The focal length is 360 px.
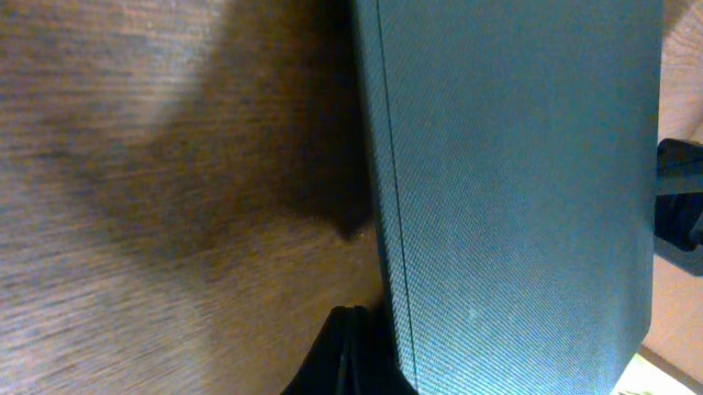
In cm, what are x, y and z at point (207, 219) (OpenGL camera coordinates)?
(-3.2, -0.5, -7.7)

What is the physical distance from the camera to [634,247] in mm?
178

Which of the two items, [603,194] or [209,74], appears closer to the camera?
[209,74]

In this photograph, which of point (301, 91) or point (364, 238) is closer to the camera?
point (301, 91)

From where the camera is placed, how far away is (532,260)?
4.36 inches

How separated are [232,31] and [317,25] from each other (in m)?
0.018

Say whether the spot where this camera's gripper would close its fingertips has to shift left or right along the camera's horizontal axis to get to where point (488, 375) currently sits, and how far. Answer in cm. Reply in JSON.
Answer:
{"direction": "right", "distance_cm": 4.0}

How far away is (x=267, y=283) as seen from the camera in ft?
0.329

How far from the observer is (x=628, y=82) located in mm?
155

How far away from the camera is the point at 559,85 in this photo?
115 millimetres

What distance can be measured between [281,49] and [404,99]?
0.026 m

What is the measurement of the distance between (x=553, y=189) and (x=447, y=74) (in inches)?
2.50

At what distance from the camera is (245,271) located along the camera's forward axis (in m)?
0.092

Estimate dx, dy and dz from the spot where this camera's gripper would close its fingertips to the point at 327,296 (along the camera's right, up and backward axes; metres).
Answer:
(-0.008, -0.001, -0.029)

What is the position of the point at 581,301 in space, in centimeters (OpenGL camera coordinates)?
(9.0, -4.1, -13.9)

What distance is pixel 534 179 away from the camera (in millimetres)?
108

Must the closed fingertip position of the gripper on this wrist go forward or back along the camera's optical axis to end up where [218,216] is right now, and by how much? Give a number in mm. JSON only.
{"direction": "back", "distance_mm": 17}

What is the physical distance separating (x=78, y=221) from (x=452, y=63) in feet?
0.263

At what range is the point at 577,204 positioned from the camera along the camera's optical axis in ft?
0.428

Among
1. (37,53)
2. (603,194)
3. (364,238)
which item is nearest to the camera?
(37,53)

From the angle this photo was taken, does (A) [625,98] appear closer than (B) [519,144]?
No

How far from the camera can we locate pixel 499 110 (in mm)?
94

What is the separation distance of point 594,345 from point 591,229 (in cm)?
5.3

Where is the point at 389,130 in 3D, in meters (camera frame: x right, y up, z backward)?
(0.007, 0.013, -0.070)

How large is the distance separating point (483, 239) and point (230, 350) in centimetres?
7.9

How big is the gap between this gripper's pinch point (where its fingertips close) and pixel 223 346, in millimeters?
38

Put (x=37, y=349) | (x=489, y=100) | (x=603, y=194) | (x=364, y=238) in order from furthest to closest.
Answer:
(x=603, y=194) → (x=364, y=238) → (x=489, y=100) → (x=37, y=349)
